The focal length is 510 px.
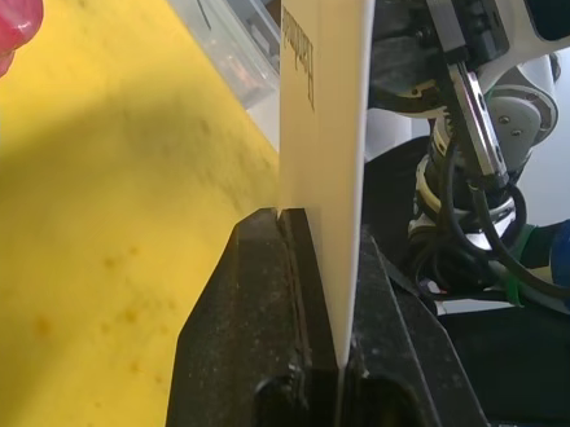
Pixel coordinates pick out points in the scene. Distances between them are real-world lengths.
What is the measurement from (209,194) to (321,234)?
0.198 m

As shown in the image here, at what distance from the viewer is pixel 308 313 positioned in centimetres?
6.3

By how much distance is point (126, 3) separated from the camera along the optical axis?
297 millimetres

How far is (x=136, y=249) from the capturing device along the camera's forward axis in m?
0.198

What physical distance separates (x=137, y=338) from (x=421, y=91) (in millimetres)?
131

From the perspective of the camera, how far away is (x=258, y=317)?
0.206 ft

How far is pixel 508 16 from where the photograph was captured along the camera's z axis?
0.593 ft

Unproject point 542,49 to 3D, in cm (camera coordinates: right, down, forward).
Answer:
(9.1, -5.8, 18.2)

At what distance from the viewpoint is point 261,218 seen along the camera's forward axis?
0.090 m

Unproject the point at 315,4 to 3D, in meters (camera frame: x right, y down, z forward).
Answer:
(0.004, -0.030, 0.071)

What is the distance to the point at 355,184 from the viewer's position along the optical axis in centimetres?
6.2

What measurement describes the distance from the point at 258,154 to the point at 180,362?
0.952 ft

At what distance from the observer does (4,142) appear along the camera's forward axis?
166mm

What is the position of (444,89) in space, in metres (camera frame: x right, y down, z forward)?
(0.054, -0.043, 0.175)

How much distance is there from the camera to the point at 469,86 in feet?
0.572

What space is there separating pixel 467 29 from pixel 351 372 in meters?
0.145

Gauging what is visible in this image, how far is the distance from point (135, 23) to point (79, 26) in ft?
0.193

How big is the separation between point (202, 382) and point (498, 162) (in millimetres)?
161
